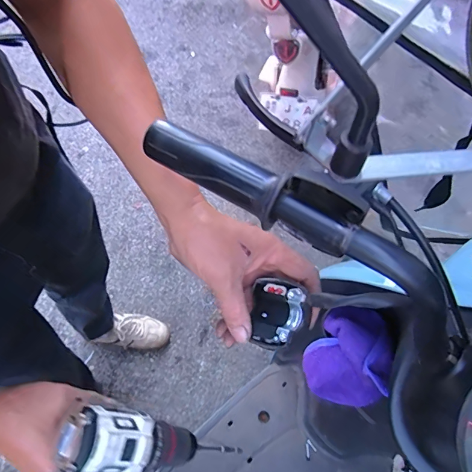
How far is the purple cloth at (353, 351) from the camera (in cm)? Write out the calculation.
Endpoints: (349, 307), (349, 406)
Actual size: about 12.9 cm
Size in pixels = 406 - 307 = 99 px
Focal length: about 390 px
Distance from the camera = focal length * actual size / size in pixels = 390 * 12.9 / 99 = 50.8 cm
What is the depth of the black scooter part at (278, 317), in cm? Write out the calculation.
Endpoints: (273, 277), (273, 350)
Actual size: about 6.5 cm
Size in pixels = 350 - 277 = 73 px
Distance from the camera = focal length * actual size / size in pixels = 390 * 6.5 / 73 = 34.7 cm
